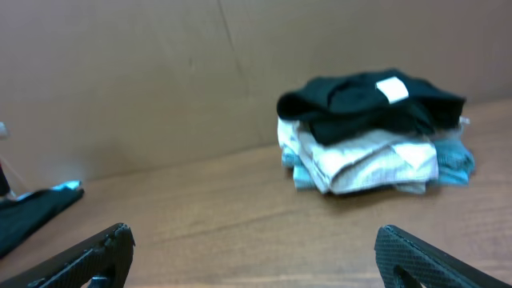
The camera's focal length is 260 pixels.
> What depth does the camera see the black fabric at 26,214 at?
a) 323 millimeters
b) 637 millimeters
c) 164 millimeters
b)
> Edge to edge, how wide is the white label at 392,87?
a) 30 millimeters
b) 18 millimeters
a)
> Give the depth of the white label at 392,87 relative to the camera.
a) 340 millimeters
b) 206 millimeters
a)
